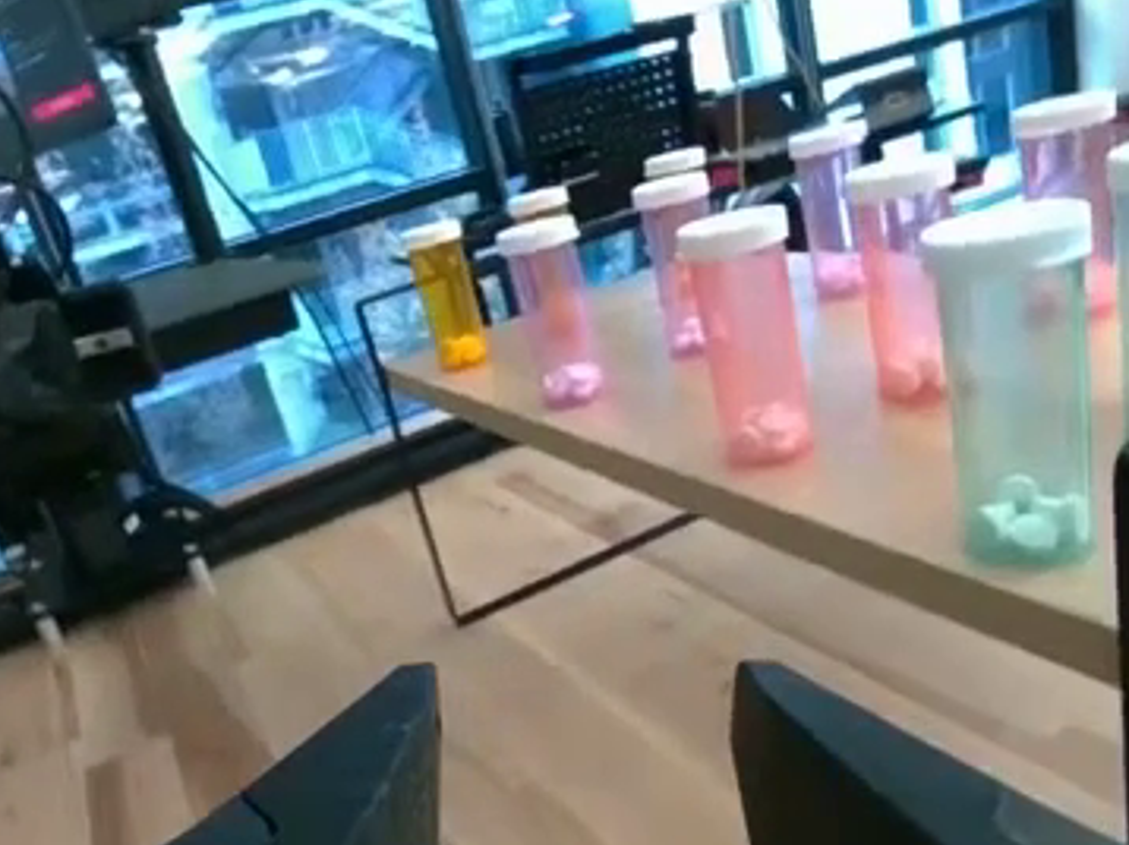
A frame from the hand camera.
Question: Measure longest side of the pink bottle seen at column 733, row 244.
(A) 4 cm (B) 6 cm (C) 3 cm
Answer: B

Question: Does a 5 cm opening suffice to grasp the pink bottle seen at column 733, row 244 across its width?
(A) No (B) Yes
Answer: B

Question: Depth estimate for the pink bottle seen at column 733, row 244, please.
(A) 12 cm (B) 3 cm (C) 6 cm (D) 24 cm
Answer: D

